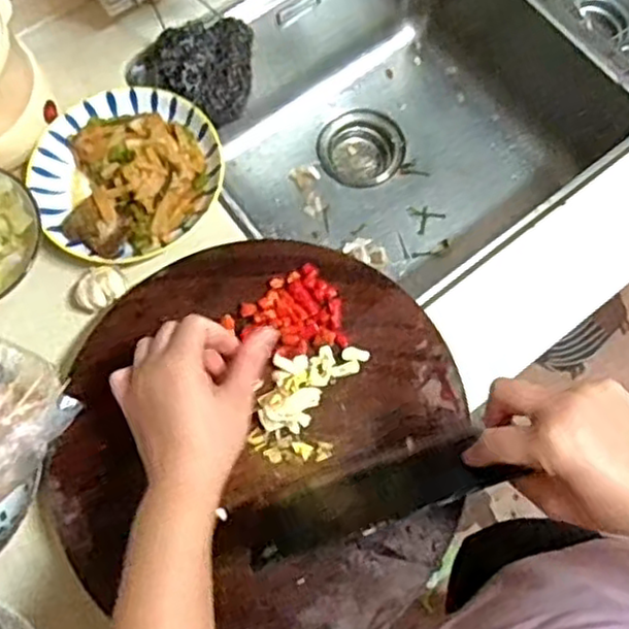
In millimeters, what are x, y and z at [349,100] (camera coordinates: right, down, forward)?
(47, -288, 933)

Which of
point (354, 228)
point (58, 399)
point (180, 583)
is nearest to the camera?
point (180, 583)

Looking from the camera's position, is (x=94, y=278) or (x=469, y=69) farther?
(x=469, y=69)

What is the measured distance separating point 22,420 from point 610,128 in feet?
2.124

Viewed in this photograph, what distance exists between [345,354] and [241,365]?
10.6 centimetres

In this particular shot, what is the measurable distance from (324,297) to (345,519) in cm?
18.0

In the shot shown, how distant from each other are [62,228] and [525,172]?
0.547m

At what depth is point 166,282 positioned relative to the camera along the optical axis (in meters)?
0.604

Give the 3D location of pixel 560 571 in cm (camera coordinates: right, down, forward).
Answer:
(17.5, 18.0, 51.8)

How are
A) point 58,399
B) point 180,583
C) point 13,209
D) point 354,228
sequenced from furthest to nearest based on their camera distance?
point 354,228 → point 13,209 → point 58,399 → point 180,583

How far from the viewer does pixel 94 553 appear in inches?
22.03

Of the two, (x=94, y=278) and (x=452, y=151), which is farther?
(x=452, y=151)

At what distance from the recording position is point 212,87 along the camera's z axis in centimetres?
70.5

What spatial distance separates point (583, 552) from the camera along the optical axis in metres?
0.546

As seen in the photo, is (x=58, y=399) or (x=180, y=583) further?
(x=58, y=399)

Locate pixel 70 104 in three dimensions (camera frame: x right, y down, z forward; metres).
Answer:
(-0.234, -0.204, 0.687)

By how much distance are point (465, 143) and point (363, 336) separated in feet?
1.448

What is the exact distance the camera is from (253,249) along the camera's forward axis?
60.4cm

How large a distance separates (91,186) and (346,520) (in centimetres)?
37.6

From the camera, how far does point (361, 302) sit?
1.927 feet

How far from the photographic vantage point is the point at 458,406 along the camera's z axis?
56.5 cm

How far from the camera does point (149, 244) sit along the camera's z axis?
2.117ft

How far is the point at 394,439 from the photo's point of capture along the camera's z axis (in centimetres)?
56.5
